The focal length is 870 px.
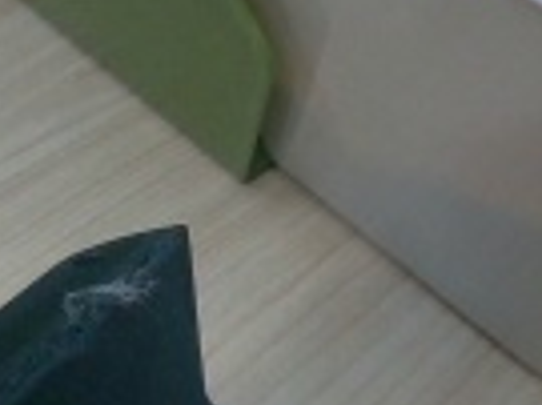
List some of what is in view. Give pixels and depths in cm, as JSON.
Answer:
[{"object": "tray wall", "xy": [491, 142], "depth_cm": 14.0}]

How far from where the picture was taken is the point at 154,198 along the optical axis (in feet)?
0.804

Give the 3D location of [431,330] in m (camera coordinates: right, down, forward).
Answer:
(0.039, 0.031, 0.208)

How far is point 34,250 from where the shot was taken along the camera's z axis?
9.51 inches

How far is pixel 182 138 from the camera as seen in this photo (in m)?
0.255

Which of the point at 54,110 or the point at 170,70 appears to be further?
the point at 54,110

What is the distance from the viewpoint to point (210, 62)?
0.650 feet

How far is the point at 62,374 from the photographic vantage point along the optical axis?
2.97 inches

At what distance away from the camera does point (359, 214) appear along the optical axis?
0.211 metres

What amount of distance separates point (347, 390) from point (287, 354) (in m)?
0.018

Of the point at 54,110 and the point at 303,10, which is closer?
the point at 303,10

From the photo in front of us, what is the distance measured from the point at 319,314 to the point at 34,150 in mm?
96

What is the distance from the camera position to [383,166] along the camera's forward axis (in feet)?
0.593

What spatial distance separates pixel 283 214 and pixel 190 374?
14.3 cm

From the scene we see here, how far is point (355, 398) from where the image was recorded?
7.93 inches

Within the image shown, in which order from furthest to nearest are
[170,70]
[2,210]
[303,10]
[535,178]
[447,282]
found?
1. [2,210]
2. [170,70]
3. [447,282]
4. [303,10]
5. [535,178]

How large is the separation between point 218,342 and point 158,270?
131 mm

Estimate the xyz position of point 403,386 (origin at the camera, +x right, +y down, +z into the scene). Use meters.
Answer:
(0.031, 0.043, 0.201)
